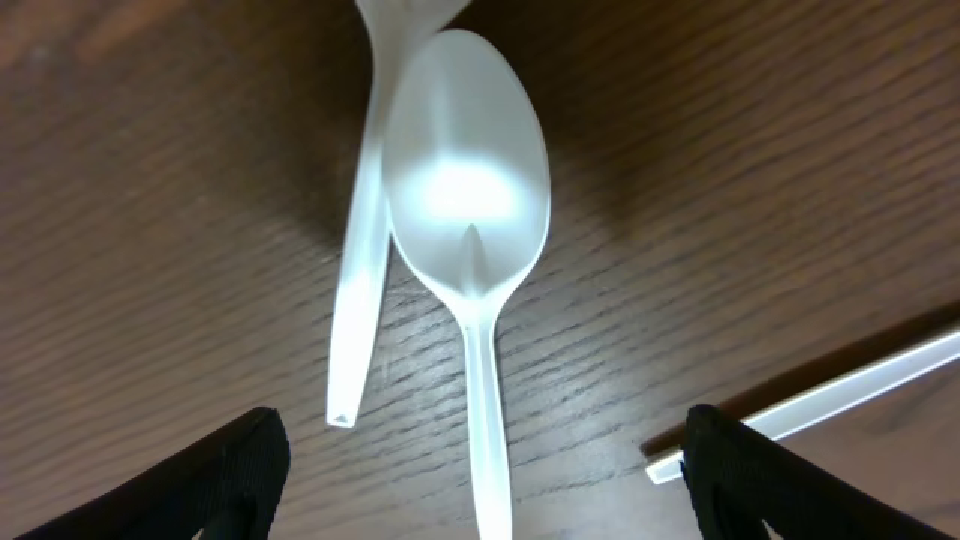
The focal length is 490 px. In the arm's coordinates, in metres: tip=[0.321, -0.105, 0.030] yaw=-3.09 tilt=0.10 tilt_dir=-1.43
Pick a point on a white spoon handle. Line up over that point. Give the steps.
White spoon handle: at (485, 417)
Going straight down, the gripper lands at: (477, 344)
Gap right in the picture ≈ 0.003 m
Gap up in the picture ≈ -0.026 m
Picture right, in the arm's axes = (cos(yaw), sin(yaw)) = (cos(-3.09), sin(-3.09)) = (-0.999, -0.052)
Picture up, in the arm's axes = (-sin(yaw), cos(yaw)) = (0.052, -0.999)
Move = gap right · picture right + gap up · picture up = 0.003 · (-0.999, -0.052) + (-0.026) · (0.052, -0.999) = (-0.004, 0.026) m
Goal = tip + move = (0.321, -0.105) + (-0.004, 0.026) = (0.317, -0.079) m
Distance to move = √((-0.004)² + 0.026²) = 0.026 m
Lined up before moving (within 0.02 m)? 0.026 ≥ 0.02, so no
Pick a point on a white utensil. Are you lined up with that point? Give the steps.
White utensil: at (405, 36)
Going straight down, the gripper lands at: (477, 344)
Gap right in the picture ≈ -0.017 m
Gap up in the picture ≈ 0.077 m
Picture right, in the arm's axes = (cos(yaw), sin(yaw)) = (cos(-3.09), sin(-3.09)) = (-0.999, -0.052)
Picture up, in the arm's axes = (-sin(yaw), cos(yaw)) = (0.052, -0.999)
Move = gap right · picture right + gap up · picture up = -0.017 · (-0.999, -0.052) + 0.077 · (0.052, -0.999) = (0.021, -0.076) m
Goal = tip + move = (0.321, -0.105) + (0.021, -0.076) = (0.342, -0.181) m
Distance to move = √(0.021² + (-0.076)²) = 0.079 m
Lined up (within 0.02 m)? 0.079 ≥ 0.02, so no
